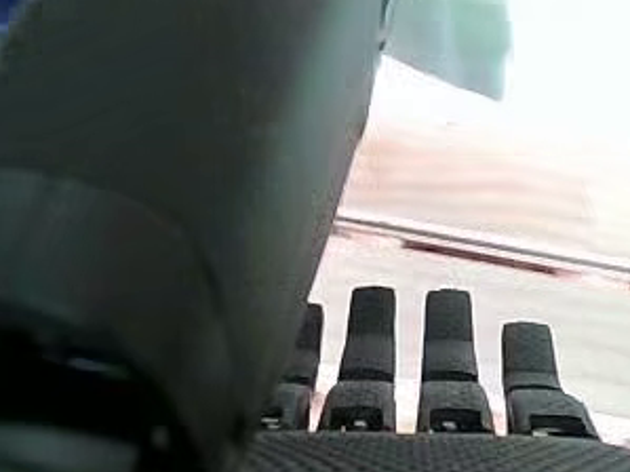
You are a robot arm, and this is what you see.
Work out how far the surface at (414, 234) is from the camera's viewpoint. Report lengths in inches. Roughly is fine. 12 inches
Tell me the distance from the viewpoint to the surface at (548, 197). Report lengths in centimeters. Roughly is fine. 31 centimeters
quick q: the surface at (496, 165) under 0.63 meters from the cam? yes
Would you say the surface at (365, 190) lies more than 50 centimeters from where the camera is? no
